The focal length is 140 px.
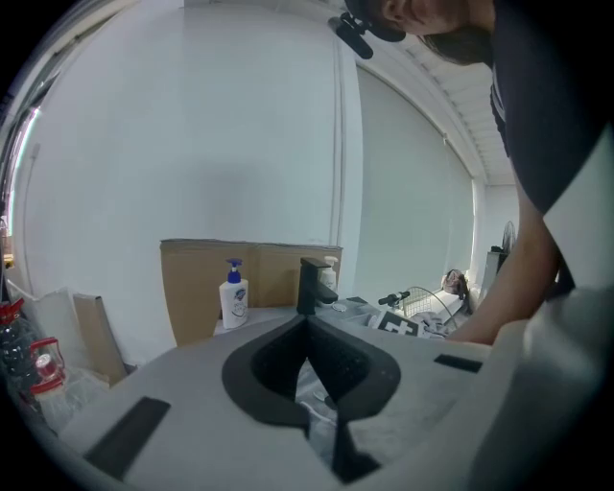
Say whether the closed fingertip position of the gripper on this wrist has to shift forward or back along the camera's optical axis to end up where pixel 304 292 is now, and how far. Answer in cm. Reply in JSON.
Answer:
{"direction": "forward", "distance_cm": 28.4}

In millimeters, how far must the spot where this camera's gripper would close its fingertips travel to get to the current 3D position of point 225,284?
276

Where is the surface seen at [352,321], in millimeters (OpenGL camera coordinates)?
(142, -235, -408)

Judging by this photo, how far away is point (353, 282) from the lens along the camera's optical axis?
1.908 feet

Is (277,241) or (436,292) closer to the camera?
(277,241)

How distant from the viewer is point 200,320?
0.39m

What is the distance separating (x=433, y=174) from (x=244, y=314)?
1.88 meters

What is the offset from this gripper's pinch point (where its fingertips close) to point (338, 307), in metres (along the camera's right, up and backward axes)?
(0.101, -0.159, -0.361)

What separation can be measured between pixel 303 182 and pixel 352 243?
29.6 cm

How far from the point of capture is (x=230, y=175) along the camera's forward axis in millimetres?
405

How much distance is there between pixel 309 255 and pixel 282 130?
464 mm

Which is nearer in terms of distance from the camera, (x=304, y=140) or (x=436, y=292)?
(x=304, y=140)

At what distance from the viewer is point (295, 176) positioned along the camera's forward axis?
1.574 feet

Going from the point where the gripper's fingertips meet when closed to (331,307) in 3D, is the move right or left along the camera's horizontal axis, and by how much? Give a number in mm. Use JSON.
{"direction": "right", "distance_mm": 77}

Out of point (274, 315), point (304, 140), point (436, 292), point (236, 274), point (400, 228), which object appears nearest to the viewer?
point (236, 274)

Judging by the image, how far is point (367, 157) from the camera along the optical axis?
2.584 ft

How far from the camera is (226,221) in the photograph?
41.6cm

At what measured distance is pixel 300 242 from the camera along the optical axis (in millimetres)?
508

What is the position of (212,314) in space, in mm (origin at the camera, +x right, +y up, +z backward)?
(-306, -223, -399)

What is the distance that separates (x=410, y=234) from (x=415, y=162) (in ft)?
2.12

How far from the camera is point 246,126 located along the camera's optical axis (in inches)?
15.61

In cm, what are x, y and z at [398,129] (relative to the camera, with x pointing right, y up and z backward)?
(75.1, 94.9, -87.7)

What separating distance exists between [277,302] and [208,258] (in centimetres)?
26.2

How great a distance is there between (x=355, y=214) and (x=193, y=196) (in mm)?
574

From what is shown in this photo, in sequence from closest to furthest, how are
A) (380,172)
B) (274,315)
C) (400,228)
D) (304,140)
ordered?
(274,315), (304,140), (380,172), (400,228)

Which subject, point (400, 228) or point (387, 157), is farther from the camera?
point (400, 228)

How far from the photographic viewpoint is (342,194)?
0.53 metres
